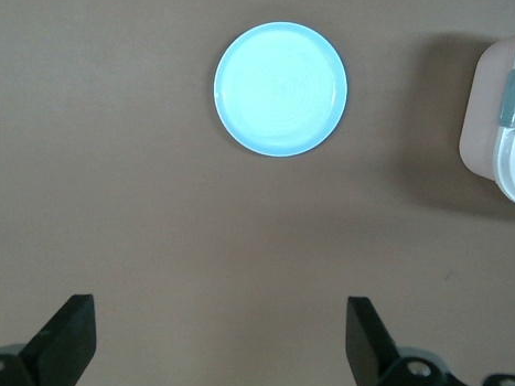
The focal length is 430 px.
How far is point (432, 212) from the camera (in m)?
0.64
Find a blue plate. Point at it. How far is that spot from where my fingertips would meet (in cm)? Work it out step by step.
Where the fingertips would meet: at (220, 320), depth ≈ 16.4 cm
Blue plate: at (279, 79), depth ≈ 60.9 cm
Ahead = object depth - fingertip depth = 60.9 - 16.4 = 44.5 cm
Right of the fingertips ≈ 5.6 cm
Down from the fingertips ≈ -17.5 cm
Distance = sqrt(ahead^2 + right^2 + down^2) = sqrt(44.5^2 + 5.6^2 + (-17.5)^2) = 48.1 cm
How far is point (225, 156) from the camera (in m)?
0.63
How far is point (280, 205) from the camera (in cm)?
63.6
